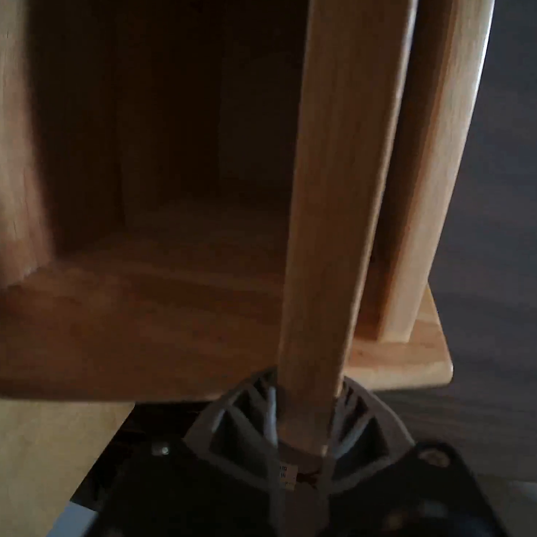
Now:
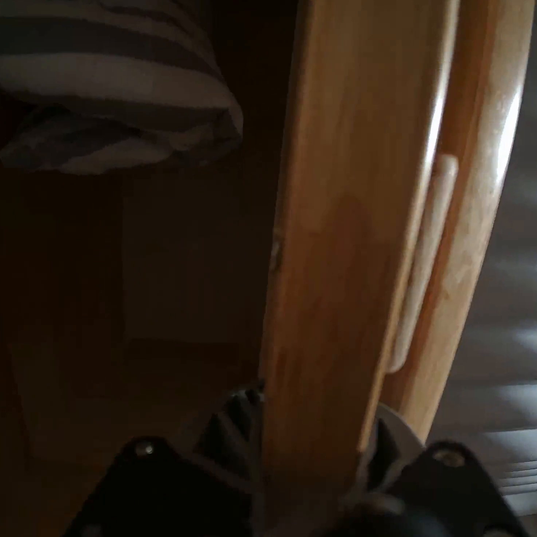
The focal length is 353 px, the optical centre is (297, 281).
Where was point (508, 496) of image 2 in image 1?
out of view
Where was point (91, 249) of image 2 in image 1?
[193, 68]
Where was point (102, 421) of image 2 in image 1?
[191, 211]
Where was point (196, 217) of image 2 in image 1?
[288, 51]
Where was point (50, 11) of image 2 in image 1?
out of view
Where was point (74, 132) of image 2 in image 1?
out of view
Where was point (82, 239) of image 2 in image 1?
[186, 52]
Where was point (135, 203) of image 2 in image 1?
[233, 41]
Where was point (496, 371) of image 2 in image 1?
out of view
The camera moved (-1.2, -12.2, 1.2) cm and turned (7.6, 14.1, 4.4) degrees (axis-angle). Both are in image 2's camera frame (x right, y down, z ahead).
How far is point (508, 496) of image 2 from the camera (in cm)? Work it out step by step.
Same point in image 1: out of view, so can't triangulate
Depth ≈ 139.2 cm
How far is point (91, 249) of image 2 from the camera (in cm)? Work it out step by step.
Same point in image 1: (193, 68)
Lens distortion: too large to triangulate
Depth ≈ 29.0 cm
